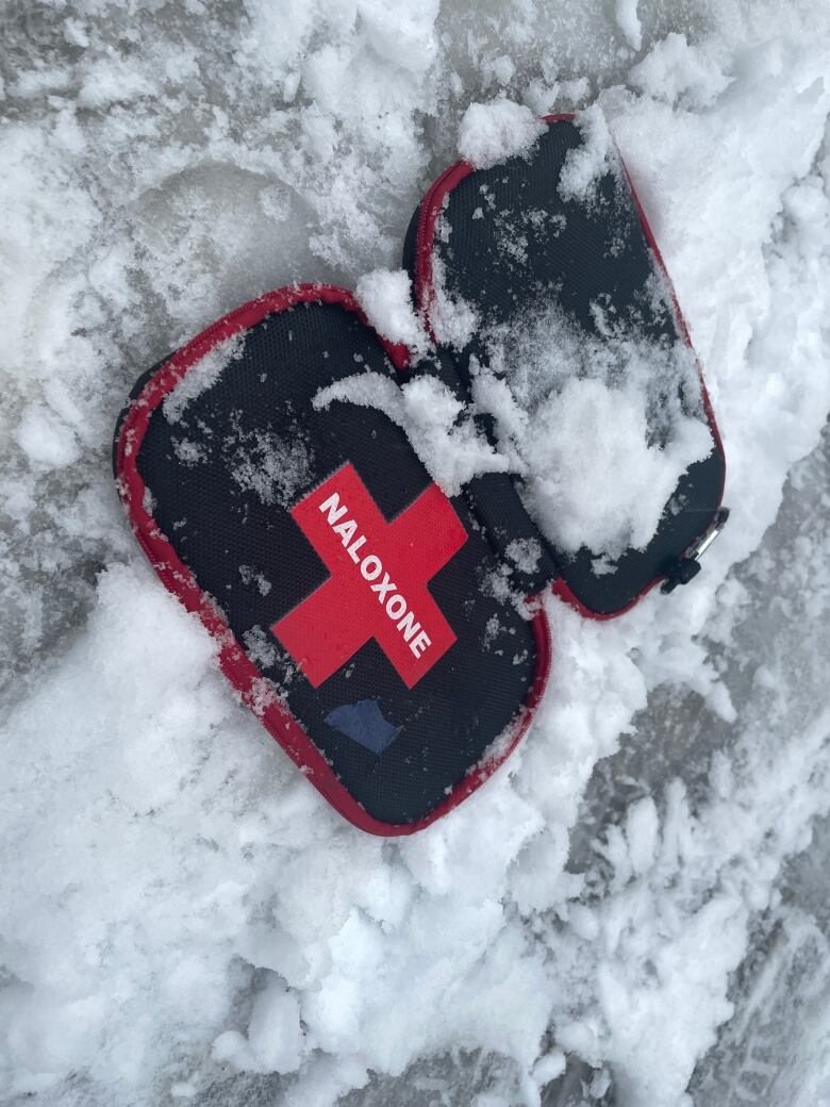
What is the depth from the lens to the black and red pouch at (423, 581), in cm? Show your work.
Edge pixels: (166, 591), (661, 254)
Real size across the view ≈ 17.4 cm
Apparent size = sqrt((661 - 166)^2 + (591 - 254)^2) = 599 px
Focal length ≈ 930 px
Depth = focal length * real size / apparent size = 930 * 17.4 / 599 = 27.0 cm
